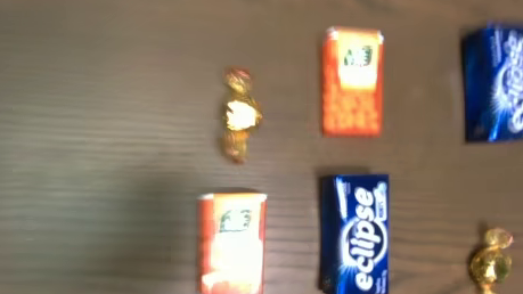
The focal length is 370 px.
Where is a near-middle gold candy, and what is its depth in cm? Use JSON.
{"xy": [489, 263], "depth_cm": 26.8}
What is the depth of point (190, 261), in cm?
22.9
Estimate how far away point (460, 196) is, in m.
0.274
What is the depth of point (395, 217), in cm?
26.2
